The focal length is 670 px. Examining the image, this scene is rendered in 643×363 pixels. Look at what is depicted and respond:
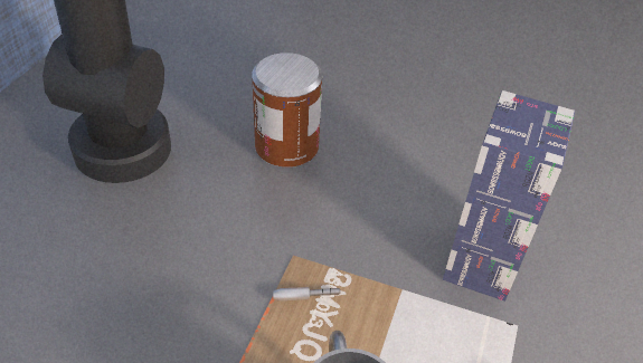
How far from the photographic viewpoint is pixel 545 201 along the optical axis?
1.787 ft

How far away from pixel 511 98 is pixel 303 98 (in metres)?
0.220

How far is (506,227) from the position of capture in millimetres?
581

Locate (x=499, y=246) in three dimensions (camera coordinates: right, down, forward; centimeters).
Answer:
(16.1, 5.9, 60.1)

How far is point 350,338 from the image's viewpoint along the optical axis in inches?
24.13

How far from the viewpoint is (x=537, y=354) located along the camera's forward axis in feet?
2.001

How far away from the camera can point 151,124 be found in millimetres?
754

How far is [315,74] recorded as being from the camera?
0.708 m

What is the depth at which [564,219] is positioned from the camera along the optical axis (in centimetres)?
72.7

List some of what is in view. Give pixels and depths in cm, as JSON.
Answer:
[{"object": "box", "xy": [508, 192], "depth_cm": 55.4}, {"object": "plug", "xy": [302, 293], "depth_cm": 63.3}, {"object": "can", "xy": [286, 108], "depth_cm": 69.8}]

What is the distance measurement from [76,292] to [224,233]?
15.0 centimetres

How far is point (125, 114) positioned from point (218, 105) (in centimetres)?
18.4

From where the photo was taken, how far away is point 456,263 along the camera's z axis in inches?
25.13

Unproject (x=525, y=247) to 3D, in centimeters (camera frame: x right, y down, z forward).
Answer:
(18.1, 5.9, 58.9)
